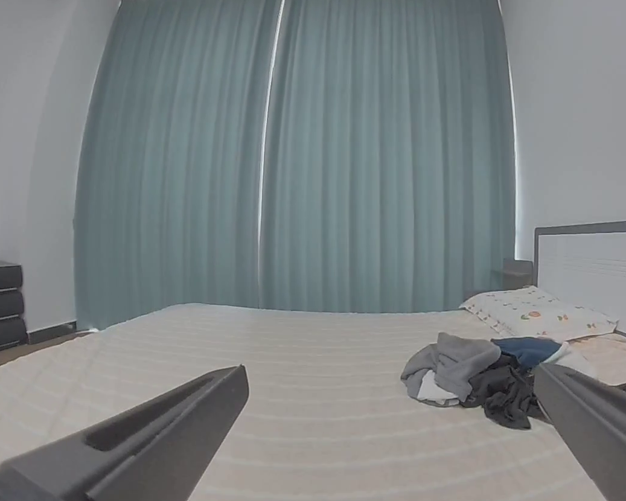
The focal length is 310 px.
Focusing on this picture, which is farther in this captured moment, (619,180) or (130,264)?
(130,264)

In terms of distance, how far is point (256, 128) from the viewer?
6.695 ft

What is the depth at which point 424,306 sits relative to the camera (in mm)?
1911

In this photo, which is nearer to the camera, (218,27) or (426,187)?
(426,187)

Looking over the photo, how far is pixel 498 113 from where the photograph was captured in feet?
5.748

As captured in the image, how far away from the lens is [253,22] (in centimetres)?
202.5

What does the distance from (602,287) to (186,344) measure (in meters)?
1.604

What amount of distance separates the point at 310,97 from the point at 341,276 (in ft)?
3.960

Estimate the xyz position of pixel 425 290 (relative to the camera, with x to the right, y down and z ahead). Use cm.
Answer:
(70.5, 26.7, 190.6)

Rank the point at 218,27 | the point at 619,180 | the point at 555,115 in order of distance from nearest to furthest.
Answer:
the point at 619,180 → the point at 555,115 → the point at 218,27

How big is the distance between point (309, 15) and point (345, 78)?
0.623 meters

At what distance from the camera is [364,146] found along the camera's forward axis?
1.922m

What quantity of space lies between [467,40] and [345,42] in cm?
89.7

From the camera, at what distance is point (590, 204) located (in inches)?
39.19

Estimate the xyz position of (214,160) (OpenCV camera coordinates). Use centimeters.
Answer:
(-68.8, -59.9, 210.1)

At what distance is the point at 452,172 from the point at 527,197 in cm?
51.1

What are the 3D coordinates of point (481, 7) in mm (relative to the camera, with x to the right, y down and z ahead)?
(1193, -1858, 1711)

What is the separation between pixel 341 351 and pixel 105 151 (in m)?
2.402

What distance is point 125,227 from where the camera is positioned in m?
2.256

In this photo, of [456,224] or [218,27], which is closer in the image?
[456,224]

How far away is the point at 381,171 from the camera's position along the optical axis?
6.270ft

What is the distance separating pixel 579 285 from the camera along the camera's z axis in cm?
105.9

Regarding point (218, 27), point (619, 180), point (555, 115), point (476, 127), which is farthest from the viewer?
point (218, 27)
